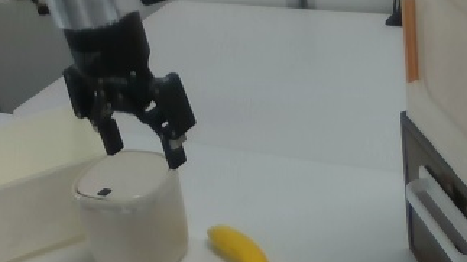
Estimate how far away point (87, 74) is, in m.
0.849
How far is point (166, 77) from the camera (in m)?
0.849
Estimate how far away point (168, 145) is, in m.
0.889
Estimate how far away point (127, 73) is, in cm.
85.5
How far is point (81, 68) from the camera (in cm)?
85.0
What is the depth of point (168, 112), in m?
0.852
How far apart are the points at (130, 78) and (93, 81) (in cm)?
5.8
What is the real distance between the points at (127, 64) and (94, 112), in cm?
9.3
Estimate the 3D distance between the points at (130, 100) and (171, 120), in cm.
4.8
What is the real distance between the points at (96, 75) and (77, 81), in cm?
7.8
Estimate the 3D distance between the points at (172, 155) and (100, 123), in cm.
9.7
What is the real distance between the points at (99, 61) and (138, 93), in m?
0.051
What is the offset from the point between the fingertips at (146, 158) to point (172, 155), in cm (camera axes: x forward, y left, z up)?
-4.1, -3.3, 0.1
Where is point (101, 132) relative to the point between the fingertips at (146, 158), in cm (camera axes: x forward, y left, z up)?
0.1, 4.8, 2.8
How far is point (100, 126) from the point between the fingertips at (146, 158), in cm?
6.1
